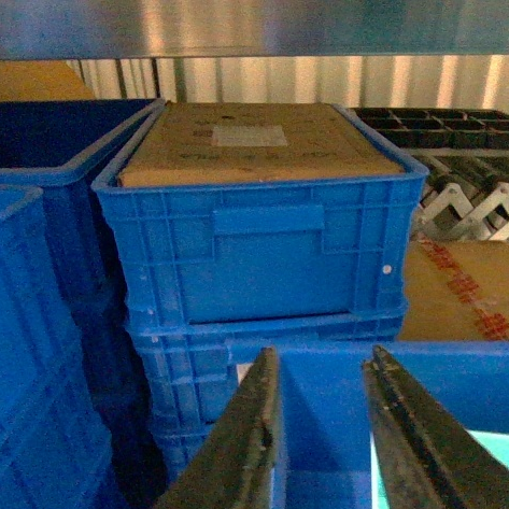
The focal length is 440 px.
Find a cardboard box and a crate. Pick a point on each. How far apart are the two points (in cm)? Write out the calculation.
Cardboard box: at (200, 144), depth ≈ 55.8 cm
Crate: at (298, 248), depth ≈ 45.4 cm
Gap across the image ≈ 18.3 cm
Depth gap = 55.8 - 45.4 = 10.4 cm
Total distance = sqrt(gap across the image^2 + depth gap^2) = sqrt(18.3^2 + 10.4^2) = 21.0 cm
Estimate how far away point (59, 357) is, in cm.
42.6
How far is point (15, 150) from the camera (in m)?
0.822
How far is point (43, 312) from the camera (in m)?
0.401
